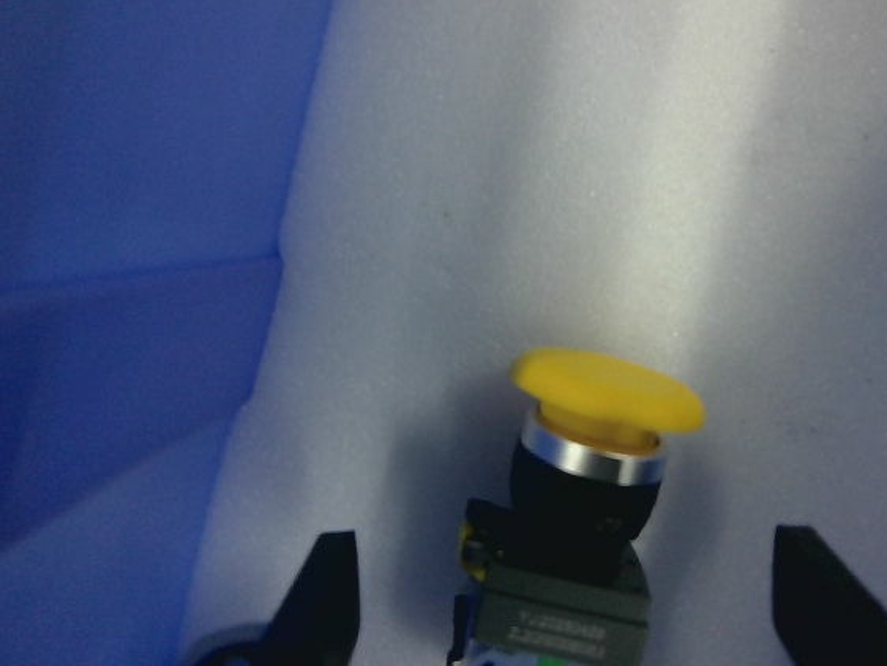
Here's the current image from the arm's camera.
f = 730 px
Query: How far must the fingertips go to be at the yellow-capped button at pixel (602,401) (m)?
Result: My estimate: 0.036 m.
